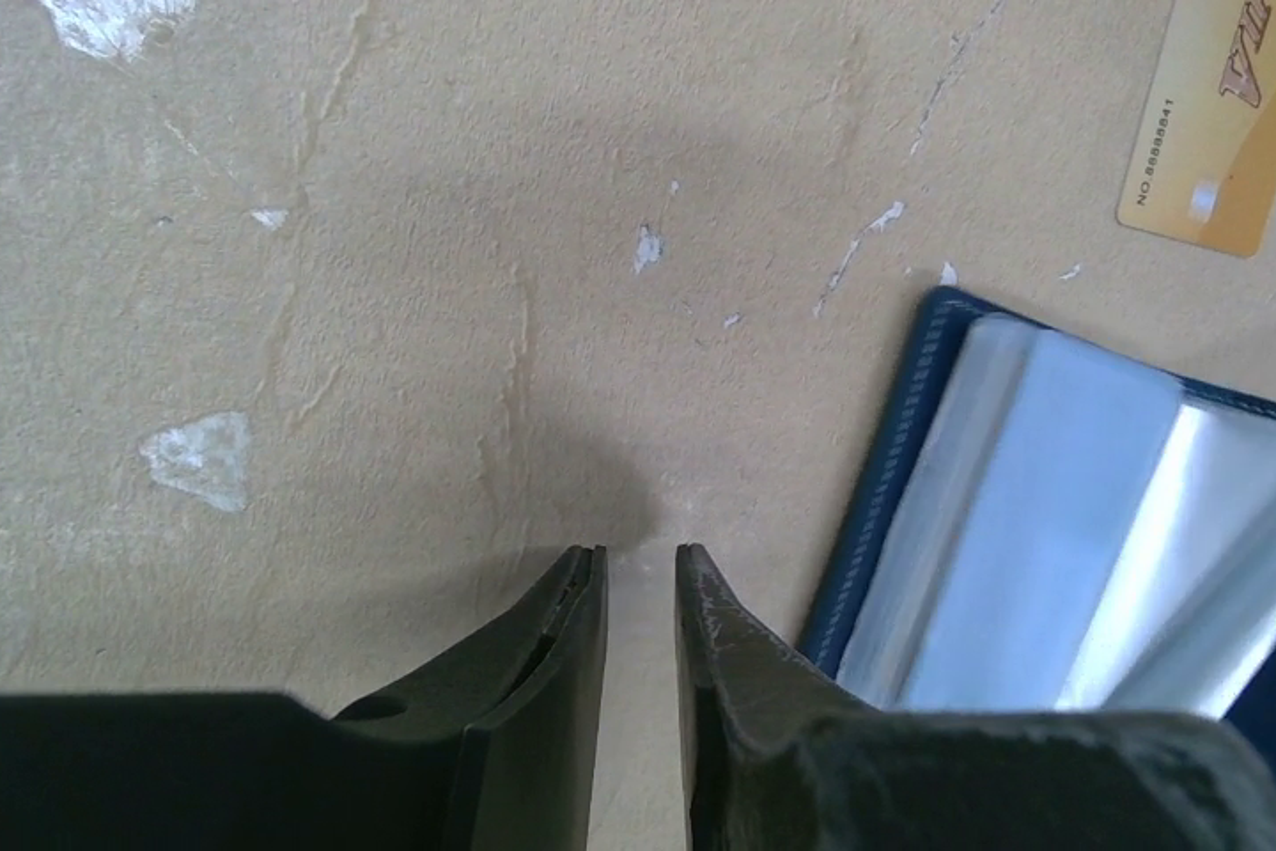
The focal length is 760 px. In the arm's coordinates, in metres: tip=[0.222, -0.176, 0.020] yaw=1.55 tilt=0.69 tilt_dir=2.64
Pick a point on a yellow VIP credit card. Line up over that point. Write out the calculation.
Yellow VIP credit card: at (1239, 57)
Going straight down, the gripper lands at: (622, 541)
Gap right in the image ≈ 0.157 m
Gap up in the image ≈ 0.107 m
Image right, in the arm's axes = (cos(yaw), sin(yaw)) = (cos(1.55), sin(1.55)) = (0.021, 1.000)
Image up, in the arm's axes = (-sin(yaw), cos(yaw)) = (-1.000, 0.021)
Move = gap right × image right + gap up × image up = 0.157 × (0.021, 1.000) + 0.107 × (-1.000, 0.021) = (-0.104, 0.159) m
New position = tip + move = (0.222, -0.176) + (-0.104, 0.159) = (0.118, -0.017) m
Length of the move = √((-0.104)² + 0.159²) = 0.190 m
Lined up to begin with (within 0.02 m)? 0.190 ≥ 0.02, so no
